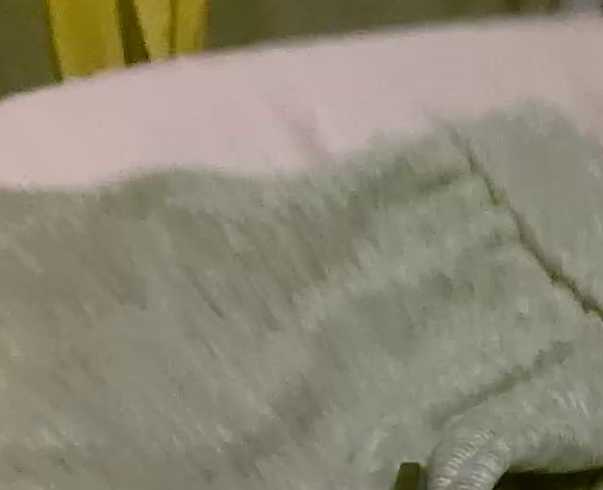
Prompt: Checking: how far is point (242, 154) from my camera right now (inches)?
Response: It's 14.3 inches away.

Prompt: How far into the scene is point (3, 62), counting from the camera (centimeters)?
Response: Point (3, 62) sits about 98.9 centimeters away.

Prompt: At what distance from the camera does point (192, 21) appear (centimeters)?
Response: I'd estimate 106.1 centimeters.

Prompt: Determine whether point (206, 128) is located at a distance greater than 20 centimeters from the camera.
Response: yes

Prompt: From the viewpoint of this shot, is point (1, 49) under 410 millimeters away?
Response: no

